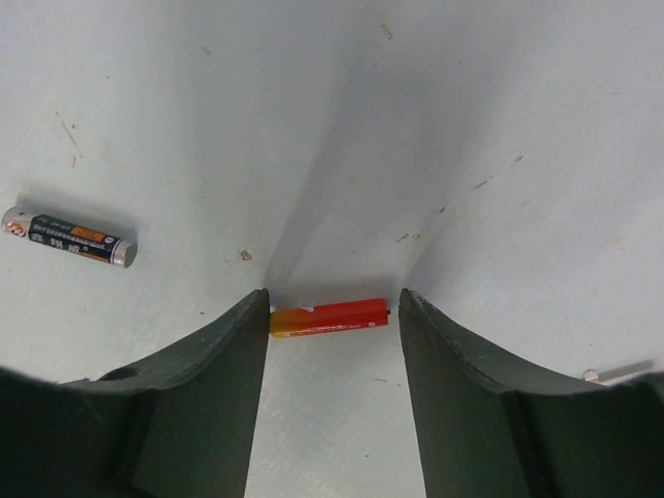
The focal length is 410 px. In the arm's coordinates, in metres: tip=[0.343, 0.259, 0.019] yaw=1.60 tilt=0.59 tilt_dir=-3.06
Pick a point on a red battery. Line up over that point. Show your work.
Red battery: at (329, 316)
Spot straight below the gripper: (333, 297)
Offset right in the image ≈ -0.001 m
Offset up in the image ≈ -0.006 m
Image right, in the arm's axes = (cos(yaw), sin(yaw)) = (cos(1.60), sin(1.60)) = (-0.029, 1.000)
Image up, in the arm's axes = (-sin(yaw), cos(yaw)) = (-1.000, -0.029)
Move = offset right × image right + offset up × image up = -0.001 × (-0.029, 1.000) + (-0.006) × (-1.000, -0.029) = (0.006, -0.001) m
New position = tip + move = (0.343, 0.259) + (0.006, -0.001) = (0.349, 0.258) m
Length of the move = √(0.006² + (-0.001)²) = 0.006 m
Lined up before the move (within 0.02 m)? 0.006 < 0.02, so yes
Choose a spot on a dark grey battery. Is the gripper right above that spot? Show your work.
Dark grey battery: at (68, 238)
Spot straight below the gripper: (333, 297)
Offset right in the image ≈ -0.089 m
Offset up in the image ≈ 0.026 m
Image right, in the arm's axes = (cos(yaw), sin(yaw)) = (cos(1.60), sin(1.60)) = (-0.029, 1.000)
Image up, in the arm's axes = (-sin(yaw), cos(yaw)) = (-1.000, -0.029)
Move = offset right × image right + offset up × image up = -0.089 × (-0.029, 1.000) + 0.026 × (-1.000, -0.029) = (-0.023, -0.090) m
New position = tip + move = (0.343, 0.259) + (-0.023, -0.090) = (0.320, 0.169) m
Length of the move = √((-0.023)² + (-0.090)²) = 0.093 m
Lined up (within 0.02 m)? 0.093 ≥ 0.02, so no
